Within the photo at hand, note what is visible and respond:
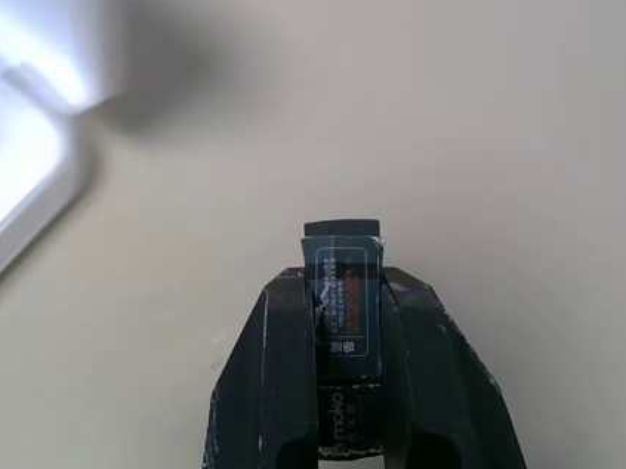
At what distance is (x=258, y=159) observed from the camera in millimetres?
182

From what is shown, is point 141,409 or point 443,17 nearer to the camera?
point 141,409

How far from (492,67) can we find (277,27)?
72mm

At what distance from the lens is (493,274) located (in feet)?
0.60

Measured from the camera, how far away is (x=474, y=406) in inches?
3.23

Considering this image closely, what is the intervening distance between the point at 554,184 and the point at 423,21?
0.07m

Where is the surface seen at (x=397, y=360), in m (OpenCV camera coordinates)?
(0.013, 0.019, 0.089)

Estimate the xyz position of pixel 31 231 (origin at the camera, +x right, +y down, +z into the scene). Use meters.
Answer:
(-0.080, -0.001, 0.163)

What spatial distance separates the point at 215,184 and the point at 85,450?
0.09m

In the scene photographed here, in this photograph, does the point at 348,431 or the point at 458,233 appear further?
the point at 458,233

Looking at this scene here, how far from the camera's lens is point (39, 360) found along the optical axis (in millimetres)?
160

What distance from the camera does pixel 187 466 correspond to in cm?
15.9

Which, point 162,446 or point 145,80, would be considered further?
point 145,80

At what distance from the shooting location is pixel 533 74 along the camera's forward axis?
0.651 ft

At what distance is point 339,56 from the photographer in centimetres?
19.2

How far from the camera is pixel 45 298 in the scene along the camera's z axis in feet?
0.54

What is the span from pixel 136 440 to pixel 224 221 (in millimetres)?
67
